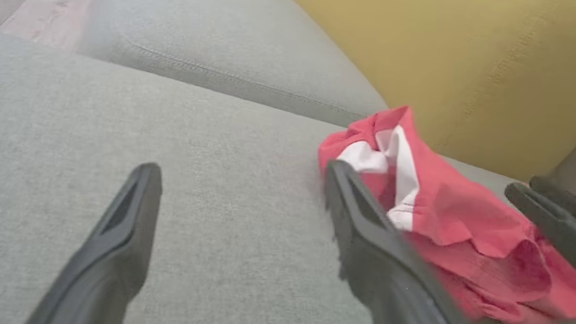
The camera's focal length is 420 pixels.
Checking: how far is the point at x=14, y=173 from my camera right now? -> 23.1 centimetres
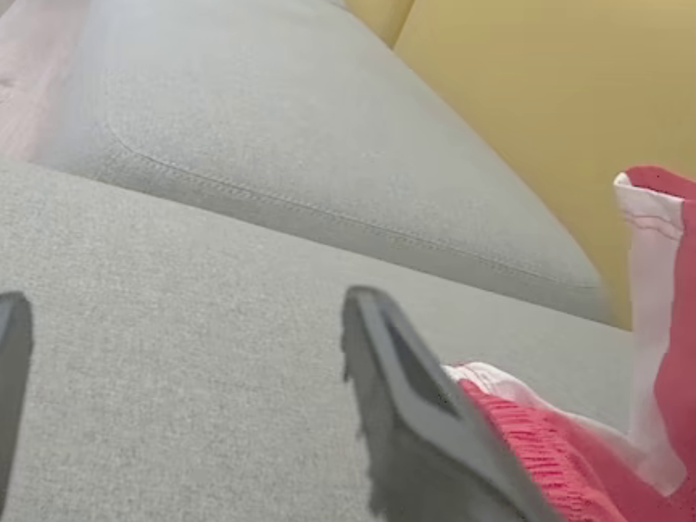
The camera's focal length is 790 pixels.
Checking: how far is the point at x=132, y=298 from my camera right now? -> 37.7 centimetres
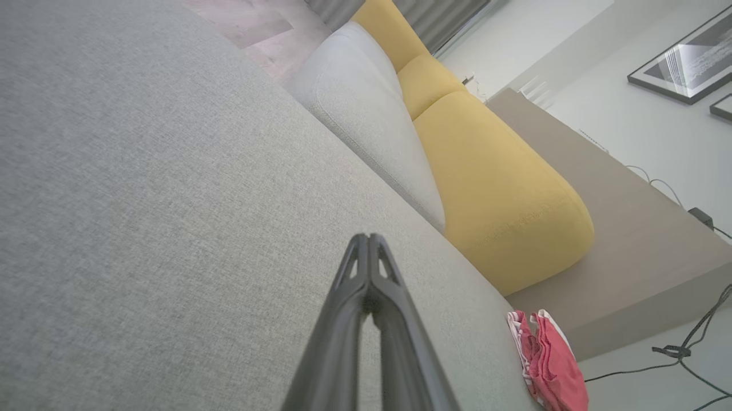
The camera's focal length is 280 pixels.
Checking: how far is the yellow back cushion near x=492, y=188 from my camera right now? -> 89.0 centimetres
